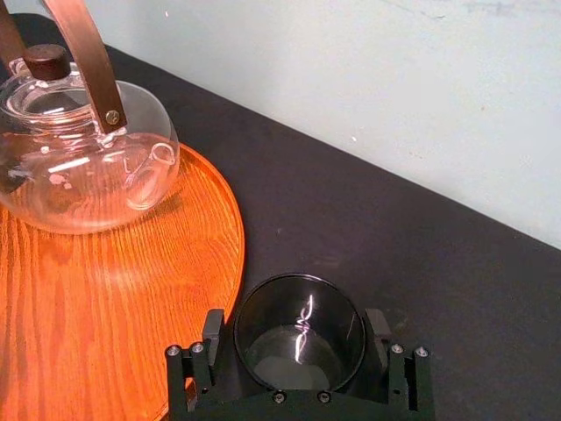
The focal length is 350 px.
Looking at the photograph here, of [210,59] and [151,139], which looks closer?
[151,139]

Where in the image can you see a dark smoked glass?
(300, 337)

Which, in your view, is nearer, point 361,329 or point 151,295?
point 361,329

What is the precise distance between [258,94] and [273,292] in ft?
0.930

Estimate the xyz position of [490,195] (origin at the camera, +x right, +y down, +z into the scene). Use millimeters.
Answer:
(185, -18, 304)

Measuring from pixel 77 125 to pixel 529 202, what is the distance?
1.158 ft

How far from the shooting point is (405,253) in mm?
278

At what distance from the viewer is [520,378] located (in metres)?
0.213

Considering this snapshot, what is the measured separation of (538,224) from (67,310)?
1.226 ft

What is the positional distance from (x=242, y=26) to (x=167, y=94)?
0.469 feet

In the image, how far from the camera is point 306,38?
32.9 cm

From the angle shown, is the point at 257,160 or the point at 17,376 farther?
the point at 257,160

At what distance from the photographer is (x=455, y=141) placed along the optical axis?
29.7 cm

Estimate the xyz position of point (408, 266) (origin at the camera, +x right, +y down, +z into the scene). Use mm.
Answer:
(98, 39, 270)

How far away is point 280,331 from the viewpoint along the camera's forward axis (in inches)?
8.89

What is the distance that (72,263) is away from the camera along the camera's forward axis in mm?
258

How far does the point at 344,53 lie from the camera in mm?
313

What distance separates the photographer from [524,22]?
0.224m
